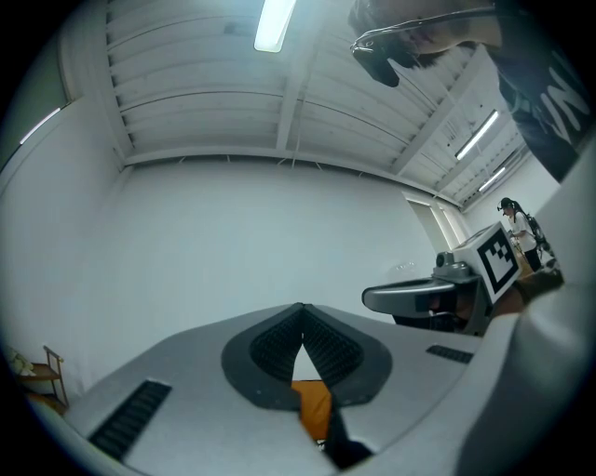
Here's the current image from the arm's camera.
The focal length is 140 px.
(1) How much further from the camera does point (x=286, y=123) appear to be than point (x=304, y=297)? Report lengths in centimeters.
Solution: 20.7
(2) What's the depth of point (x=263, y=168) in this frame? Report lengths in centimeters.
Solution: 138.6
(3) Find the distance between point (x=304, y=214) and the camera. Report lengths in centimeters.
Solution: 122.0
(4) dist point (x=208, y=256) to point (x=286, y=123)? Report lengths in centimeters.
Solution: 132.6
